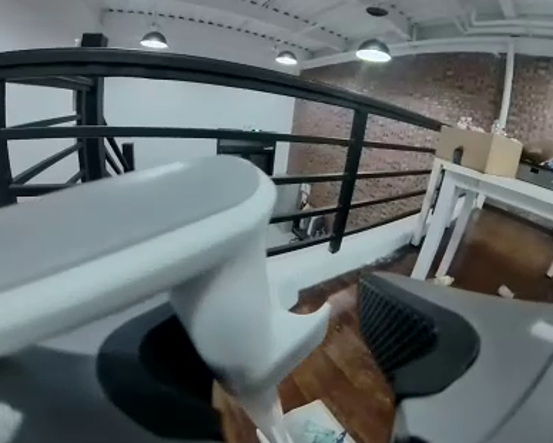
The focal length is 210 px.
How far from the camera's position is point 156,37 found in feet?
9.083

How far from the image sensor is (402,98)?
126.76 inches

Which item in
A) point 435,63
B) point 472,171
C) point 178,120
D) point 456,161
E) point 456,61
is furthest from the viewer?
point 178,120

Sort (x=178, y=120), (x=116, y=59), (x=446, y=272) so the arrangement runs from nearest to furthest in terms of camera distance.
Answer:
(x=116, y=59) < (x=446, y=272) < (x=178, y=120)

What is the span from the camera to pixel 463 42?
73.03 inches

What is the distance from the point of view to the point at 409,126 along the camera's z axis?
327.3 cm

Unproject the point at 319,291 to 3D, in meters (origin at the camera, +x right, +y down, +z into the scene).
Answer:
(0.227, 0.380, 1.150)

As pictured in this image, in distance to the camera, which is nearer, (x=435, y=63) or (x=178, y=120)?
(x=435, y=63)

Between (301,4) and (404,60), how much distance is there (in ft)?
7.464

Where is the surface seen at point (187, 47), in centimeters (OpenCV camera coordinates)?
(-228.6, -407.8, 393.8)

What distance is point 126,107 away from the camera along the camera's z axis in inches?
158.82

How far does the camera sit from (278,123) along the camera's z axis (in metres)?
6.056

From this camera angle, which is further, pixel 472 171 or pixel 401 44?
pixel 401 44

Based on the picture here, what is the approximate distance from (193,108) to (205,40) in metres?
1.806

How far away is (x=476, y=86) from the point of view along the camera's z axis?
2.046 m

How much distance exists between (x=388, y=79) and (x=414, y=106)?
855 mm

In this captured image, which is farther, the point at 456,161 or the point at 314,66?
the point at 314,66

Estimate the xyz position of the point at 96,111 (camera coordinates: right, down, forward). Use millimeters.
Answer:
(-1288, -688, 1134)

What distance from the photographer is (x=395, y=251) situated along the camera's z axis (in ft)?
4.998

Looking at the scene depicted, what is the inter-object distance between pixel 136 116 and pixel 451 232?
6.258 metres

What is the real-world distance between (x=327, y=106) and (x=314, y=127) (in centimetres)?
77.5

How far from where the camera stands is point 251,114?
5532 millimetres

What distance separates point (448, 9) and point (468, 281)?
134.53 inches
